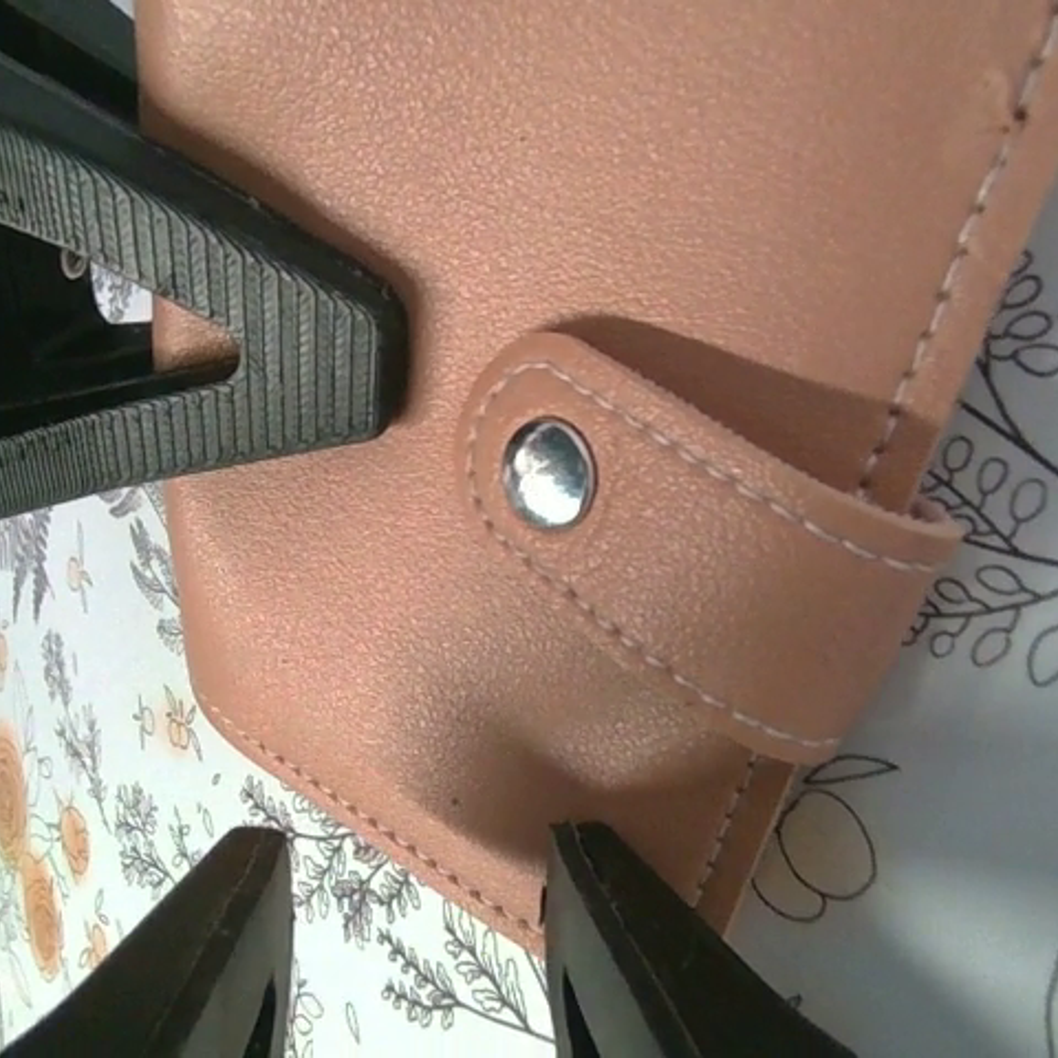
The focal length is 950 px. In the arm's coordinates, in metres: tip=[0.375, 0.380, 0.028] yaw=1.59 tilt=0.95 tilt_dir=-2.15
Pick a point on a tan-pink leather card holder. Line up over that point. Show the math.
Tan-pink leather card holder: at (549, 607)
Spot straight below the gripper: (498, 856)
Error right in the picture ≈ 0.015 m
Error up in the picture ≈ 0.027 m
Picture right, in the arm's axes = (cos(yaw), sin(yaw)) = (cos(1.59), sin(1.59)) = (-0.019, 1.000)
Picture up, in the arm's axes = (-sin(yaw), cos(yaw)) = (-1.000, -0.019)
Move = error right × picture right + error up × picture up = 0.015 × (-0.019, 1.000) + 0.027 × (-1.000, -0.019) = (-0.027, 0.014) m
Target = tip + move = (0.375, 0.380) + (-0.027, 0.014) = (0.348, 0.394) m
Distance to move = √((-0.027)² + 0.014²) = 0.030 m
Lined up to begin with (within 0.02 m)? 0.030 ≥ 0.02, so no
